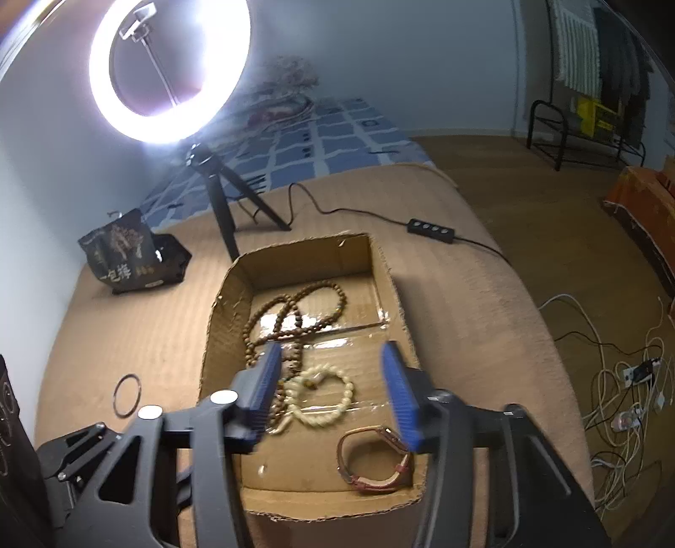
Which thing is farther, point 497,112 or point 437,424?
point 497,112

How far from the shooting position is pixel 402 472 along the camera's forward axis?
0.497 feet

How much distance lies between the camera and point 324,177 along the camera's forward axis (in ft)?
1.699

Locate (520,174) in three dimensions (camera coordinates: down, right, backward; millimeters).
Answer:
(-542, 968, -996)

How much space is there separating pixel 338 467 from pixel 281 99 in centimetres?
110.6

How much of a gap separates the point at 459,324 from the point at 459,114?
66.30 inches

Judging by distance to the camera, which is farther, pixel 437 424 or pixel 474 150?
pixel 474 150

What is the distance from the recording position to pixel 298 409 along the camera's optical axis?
21.8 cm

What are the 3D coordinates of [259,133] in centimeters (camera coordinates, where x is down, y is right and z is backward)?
(-61.1, -30.4, -93.1)

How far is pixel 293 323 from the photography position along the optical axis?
28.2 centimetres

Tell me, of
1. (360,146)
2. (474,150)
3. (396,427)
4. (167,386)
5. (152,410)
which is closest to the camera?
(152,410)

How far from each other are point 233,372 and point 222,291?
0.086 m

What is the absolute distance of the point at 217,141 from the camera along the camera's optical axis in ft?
2.990

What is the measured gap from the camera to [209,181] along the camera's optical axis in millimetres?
306

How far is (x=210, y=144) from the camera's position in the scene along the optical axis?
0.914 m

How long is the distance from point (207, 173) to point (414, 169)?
393 millimetres

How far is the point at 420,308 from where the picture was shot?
274 millimetres

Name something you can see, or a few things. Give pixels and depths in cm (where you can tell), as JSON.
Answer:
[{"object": "thin dark ring", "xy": [128, 395]}, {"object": "cream bead bracelet", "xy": [348, 392]}, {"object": "black snack bag", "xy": [131, 257], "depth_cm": 35.2}, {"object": "open cardboard box", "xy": [304, 261], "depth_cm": 30.2}, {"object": "small white pearl", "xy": [263, 469], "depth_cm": 18.5}, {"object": "red-strapped watch", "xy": [376, 472], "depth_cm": 16.8}]
